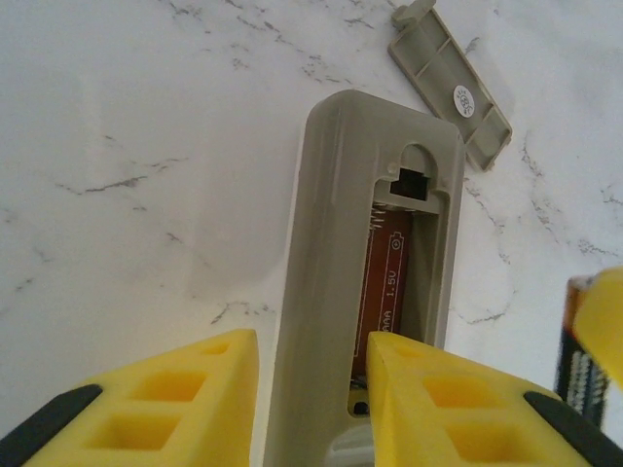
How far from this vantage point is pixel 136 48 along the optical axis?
0.088m

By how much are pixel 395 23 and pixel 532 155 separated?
0.077 meters

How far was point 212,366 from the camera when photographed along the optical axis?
0.072 metres

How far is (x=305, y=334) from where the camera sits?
0.288 feet

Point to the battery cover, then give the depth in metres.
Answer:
(453,83), 0.129 metres

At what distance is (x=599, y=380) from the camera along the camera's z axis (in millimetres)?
84

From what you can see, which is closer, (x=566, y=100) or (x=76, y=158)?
(x=76, y=158)

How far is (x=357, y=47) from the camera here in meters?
0.115

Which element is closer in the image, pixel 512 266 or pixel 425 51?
pixel 425 51

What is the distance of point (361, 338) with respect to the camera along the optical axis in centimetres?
10.1

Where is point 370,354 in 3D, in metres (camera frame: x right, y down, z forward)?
(0.014, 0.029, 0.091)

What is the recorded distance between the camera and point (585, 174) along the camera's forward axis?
0.541 ft

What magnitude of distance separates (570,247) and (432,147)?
0.344 ft

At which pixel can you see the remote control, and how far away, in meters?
(336,224), 0.088 meters

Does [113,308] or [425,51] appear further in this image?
[425,51]

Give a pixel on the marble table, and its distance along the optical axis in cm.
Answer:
[117,146], 8.7 cm

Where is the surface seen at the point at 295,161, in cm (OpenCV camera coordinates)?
(-0.4, -2.0, 10.6)

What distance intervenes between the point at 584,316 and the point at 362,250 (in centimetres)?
4.8

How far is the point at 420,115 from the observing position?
99 millimetres

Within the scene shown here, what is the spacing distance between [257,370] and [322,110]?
67 mm
